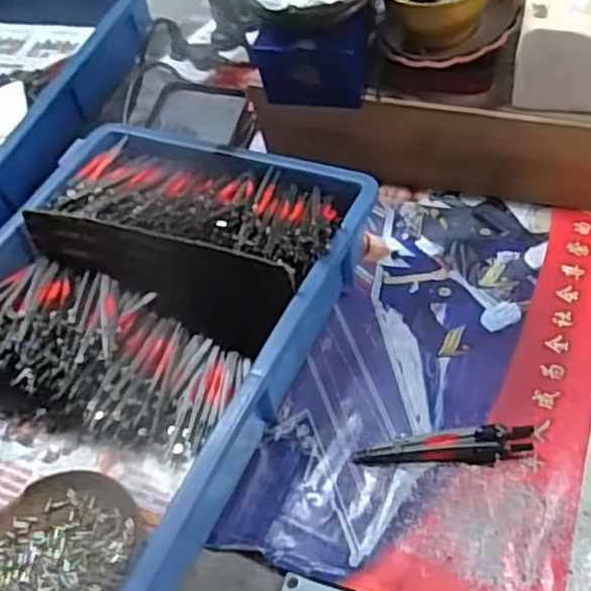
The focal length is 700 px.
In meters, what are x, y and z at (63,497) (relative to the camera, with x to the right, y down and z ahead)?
(-0.165, 0.147, 0.533)

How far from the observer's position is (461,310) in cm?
59.5

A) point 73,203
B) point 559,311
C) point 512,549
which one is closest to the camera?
point 512,549

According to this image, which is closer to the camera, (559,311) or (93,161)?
(559,311)

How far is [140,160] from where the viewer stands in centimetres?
68.8

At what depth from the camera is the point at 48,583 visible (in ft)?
1.617

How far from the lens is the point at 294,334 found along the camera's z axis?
53.8 centimetres

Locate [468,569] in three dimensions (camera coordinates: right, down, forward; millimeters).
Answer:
(117, 183, 453)

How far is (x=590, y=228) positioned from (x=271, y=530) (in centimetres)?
39.5

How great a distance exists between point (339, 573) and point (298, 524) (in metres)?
0.047

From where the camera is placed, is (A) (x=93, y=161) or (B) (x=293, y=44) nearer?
(B) (x=293, y=44)

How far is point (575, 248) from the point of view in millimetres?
618

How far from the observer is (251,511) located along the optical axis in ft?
1.663

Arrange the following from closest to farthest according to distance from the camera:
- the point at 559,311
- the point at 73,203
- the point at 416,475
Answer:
the point at 416,475, the point at 559,311, the point at 73,203

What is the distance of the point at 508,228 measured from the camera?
0.648 metres

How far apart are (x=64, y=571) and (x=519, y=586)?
0.307 metres

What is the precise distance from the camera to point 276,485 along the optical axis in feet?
1.704

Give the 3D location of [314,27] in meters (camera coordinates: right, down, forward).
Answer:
(0.018, -0.223, 0.595)

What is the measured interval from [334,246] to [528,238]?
0.662ft

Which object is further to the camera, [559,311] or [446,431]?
[559,311]

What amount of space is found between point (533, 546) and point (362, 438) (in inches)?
5.79

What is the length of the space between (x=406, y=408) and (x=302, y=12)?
33.2 cm

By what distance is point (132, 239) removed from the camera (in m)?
0.596
